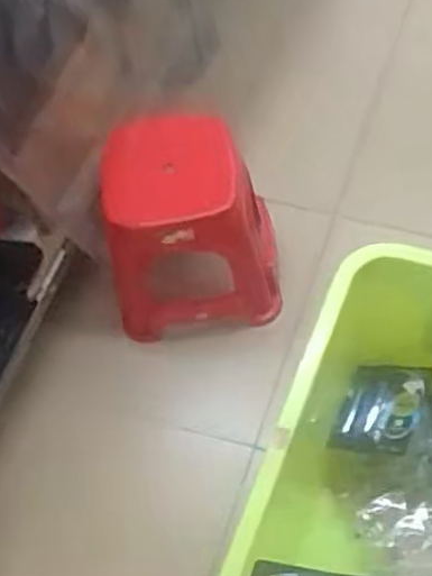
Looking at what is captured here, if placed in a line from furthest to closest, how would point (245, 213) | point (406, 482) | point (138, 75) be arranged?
point (138, 75)
point (245, 213)
point (406, 482)

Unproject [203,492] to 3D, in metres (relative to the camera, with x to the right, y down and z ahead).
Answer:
(-0.027, 0.441, 1.675)

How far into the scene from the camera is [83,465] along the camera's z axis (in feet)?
5.731

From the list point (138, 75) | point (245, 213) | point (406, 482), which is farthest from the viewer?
point (138, 75)

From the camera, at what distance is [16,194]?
5.261 feet

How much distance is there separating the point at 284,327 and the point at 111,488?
20.62 inches

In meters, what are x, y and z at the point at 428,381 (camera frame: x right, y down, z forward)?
(0.282, 0.123, 1.016)

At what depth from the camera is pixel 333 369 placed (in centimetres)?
100.4

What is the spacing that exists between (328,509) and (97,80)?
103.9 cm

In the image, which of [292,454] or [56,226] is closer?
[292,454]

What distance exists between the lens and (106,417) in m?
1.760

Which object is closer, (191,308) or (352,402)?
(352,402)

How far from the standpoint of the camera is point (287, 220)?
71.69 inches

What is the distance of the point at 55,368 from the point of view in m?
1.783

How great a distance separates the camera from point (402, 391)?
0.991 meters

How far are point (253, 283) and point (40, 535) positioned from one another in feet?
2.359

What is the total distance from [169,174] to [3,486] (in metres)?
0.767

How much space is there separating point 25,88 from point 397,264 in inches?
26.23

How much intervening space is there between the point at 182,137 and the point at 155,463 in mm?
687

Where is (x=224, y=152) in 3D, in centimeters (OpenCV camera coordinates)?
(2.2, -25.1, 153.6)

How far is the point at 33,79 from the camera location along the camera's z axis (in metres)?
1.289

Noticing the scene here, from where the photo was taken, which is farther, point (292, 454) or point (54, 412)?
point (54, 412)

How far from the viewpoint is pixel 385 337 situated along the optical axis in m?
1.023
